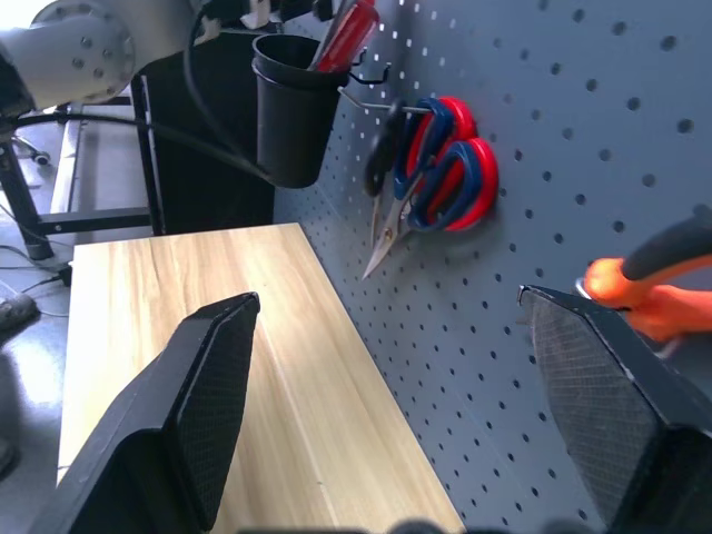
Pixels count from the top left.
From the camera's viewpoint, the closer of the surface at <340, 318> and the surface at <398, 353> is the surface at <398, 353>.
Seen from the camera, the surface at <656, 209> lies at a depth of 0.184 m.
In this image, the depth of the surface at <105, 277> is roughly 0.502 m.
